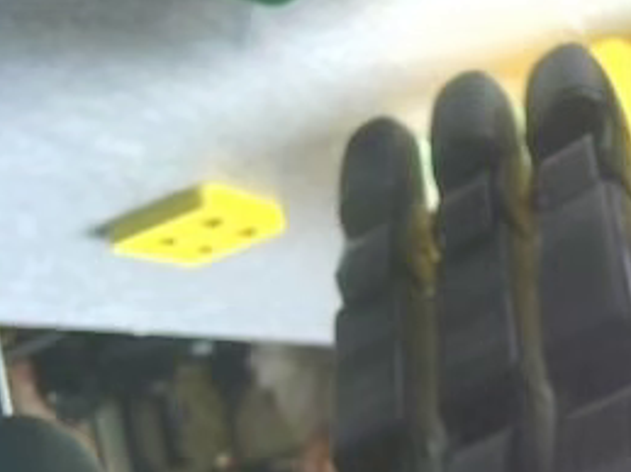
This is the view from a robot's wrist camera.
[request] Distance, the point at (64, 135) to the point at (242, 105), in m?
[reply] 0.042 m
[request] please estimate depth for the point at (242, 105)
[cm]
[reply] 21.1 cm
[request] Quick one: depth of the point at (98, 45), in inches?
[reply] 7.0 in
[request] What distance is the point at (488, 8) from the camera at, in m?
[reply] 0.191 m
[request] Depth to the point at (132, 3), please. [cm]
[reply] 16.7 cm
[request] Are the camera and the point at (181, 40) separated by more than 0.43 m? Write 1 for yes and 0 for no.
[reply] 0
